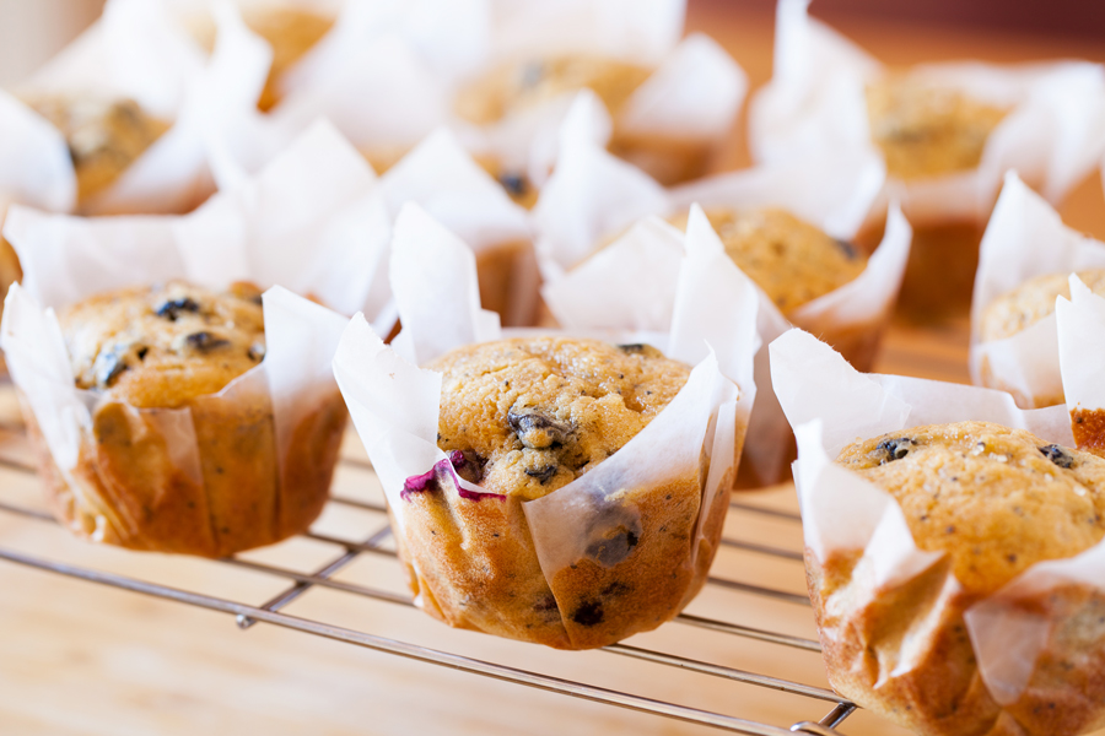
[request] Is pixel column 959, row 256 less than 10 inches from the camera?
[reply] No
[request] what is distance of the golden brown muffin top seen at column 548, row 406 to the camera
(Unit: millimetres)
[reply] About 347 millimetres.
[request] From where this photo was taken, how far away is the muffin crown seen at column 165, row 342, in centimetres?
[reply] 38.5 centimetres from the camera.
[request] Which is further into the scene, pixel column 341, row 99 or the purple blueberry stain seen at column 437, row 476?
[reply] The farther one is pixel column 341, row 99.
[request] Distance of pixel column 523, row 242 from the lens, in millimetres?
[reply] Looks like 473 millimetres.
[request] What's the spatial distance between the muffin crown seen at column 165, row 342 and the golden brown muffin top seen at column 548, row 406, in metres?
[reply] I get 0.099 metres.
